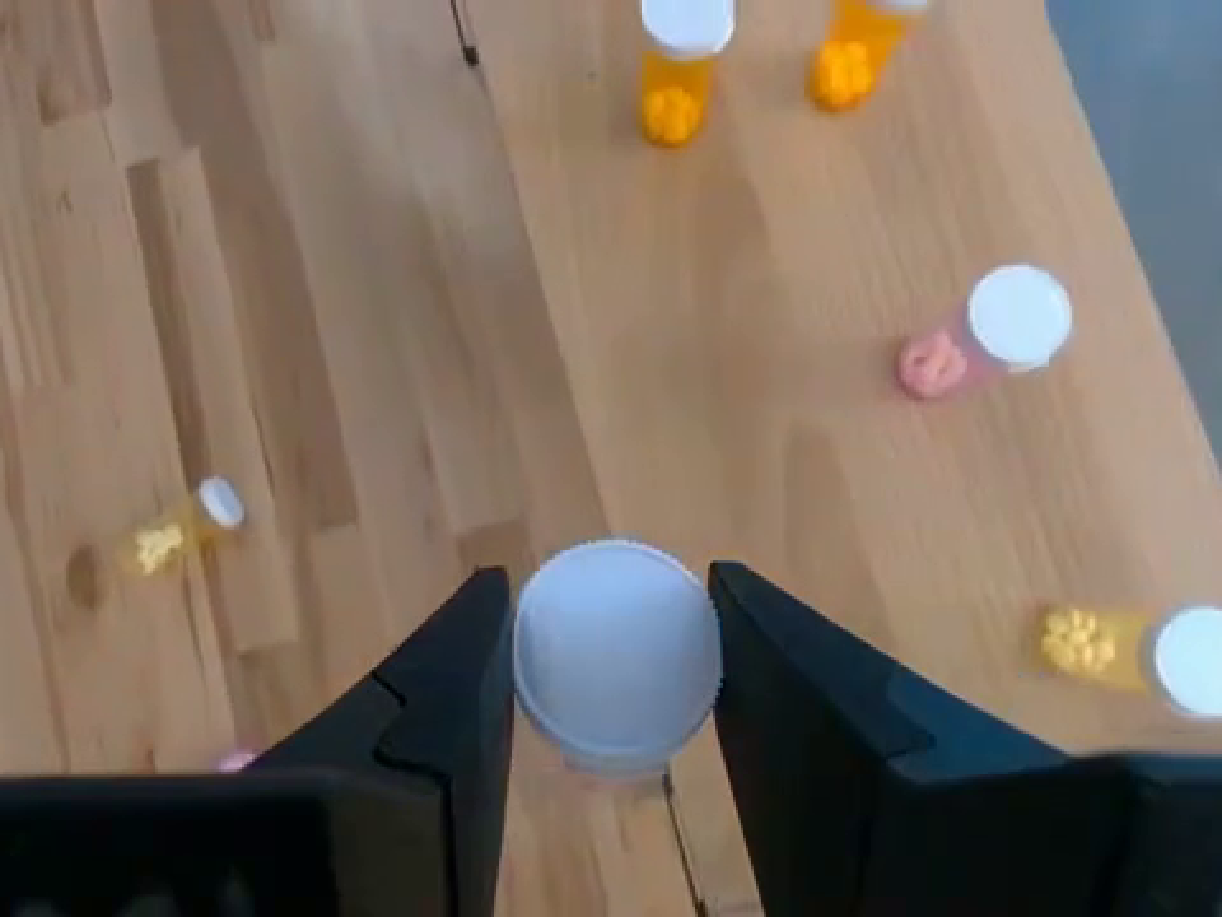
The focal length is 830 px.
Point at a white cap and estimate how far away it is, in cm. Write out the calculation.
Pixel: (617, 653)
Edge pixels: (617, 541), (617, 775)
Span in pixels = 775 - 541 = 234 px
Actual span ≈ 2.7 cm
Distance from the camera = focal length × actual span / span in pixels = 830 × 2.7 / 234 = 9.6 cm
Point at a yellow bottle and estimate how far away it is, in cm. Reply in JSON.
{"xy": [668, 54], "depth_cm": 23.5}
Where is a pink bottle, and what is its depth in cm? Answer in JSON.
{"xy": [1004, 334], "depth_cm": 21.3}
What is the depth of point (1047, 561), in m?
0.265
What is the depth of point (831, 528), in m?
0.270
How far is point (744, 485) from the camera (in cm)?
27.3
